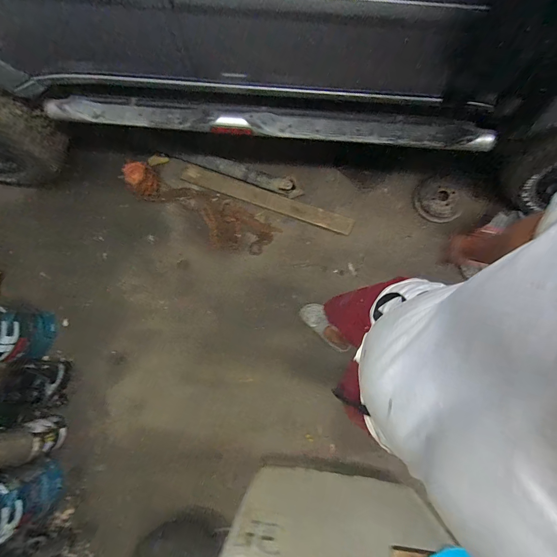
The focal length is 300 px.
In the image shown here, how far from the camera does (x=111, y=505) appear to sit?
1.469 metres

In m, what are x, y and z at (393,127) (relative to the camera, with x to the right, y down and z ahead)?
(0.432, -0.571, 1.117)

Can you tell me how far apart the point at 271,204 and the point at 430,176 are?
78.8 centimetres

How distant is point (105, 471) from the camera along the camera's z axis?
1.458m

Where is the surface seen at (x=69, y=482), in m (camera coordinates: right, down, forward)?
(-1.007, 0.984, 1.427)

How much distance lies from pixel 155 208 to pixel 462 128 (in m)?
1.470

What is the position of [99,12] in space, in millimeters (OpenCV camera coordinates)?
(-468, -695, 775)

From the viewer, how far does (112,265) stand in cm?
167.9

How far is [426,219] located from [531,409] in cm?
147.8

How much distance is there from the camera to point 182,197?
1658 mm

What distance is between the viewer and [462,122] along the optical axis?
1051 mm

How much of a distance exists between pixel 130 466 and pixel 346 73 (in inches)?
74.26

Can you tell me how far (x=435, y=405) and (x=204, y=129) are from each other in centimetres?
119.7

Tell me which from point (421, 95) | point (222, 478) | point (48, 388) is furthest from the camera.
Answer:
point (48, 388)

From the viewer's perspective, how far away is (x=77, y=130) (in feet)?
4.722

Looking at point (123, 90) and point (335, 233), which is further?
point (335, 233)

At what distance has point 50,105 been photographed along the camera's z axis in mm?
1091

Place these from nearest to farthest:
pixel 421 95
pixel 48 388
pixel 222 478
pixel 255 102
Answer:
1. pixel 421 95
2. pixel 255 102
3. pixel 222 478
4. pixel 48 388

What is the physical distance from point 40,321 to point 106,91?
116.3 cm

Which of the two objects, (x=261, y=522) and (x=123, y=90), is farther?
(x=123, y=90)

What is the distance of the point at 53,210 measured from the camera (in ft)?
5.415

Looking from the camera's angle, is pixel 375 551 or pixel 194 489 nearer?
pixel 375 551

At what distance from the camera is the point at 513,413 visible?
215 millimetres
